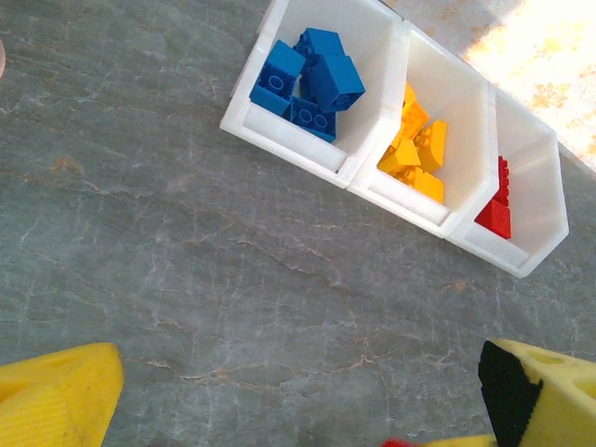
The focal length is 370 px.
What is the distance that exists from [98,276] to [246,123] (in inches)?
6.03

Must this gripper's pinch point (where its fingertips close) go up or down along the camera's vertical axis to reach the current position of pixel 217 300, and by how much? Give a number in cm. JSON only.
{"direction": "down", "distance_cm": 2.1}

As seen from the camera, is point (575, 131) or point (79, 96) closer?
point (79, 96)

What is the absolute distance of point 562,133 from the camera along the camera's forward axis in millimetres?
612

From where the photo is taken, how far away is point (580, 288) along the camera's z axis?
502 mm

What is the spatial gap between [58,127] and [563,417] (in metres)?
0.31

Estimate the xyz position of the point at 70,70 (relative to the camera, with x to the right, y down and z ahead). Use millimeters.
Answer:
(-168, -116, 273)

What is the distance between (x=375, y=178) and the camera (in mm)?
322

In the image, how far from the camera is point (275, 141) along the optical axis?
296 mm

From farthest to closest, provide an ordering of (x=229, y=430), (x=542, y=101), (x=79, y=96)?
1. (x=542, y=101)
2. (x=79, y=96)
3. (x=229, y=430)

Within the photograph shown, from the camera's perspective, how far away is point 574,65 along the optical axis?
524 mm

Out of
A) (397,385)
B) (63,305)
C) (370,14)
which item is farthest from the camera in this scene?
(370,14)

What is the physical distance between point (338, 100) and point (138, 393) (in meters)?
0.28

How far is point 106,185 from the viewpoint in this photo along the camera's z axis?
259mm

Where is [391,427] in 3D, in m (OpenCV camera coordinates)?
(0.081, 0.169, 0.302)

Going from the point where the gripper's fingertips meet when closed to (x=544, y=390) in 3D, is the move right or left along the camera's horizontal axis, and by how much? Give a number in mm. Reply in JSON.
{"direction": "right", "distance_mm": 47}

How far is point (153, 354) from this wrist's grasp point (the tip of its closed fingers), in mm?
181

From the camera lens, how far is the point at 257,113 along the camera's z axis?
28.5 cm

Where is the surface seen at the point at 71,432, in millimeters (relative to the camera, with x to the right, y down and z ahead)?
(-47, 44, 77)

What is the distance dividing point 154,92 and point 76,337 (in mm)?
194

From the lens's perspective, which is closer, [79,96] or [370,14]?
[79,96]

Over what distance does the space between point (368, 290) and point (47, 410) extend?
29.0 cm

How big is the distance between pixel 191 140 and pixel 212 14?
5.73 inches

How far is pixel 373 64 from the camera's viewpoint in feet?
1.15

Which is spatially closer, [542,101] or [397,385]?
[397,385]

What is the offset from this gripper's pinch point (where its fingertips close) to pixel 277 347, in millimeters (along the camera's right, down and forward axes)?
(-13, 60, 186)

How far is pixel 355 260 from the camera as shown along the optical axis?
33.9 centimetres
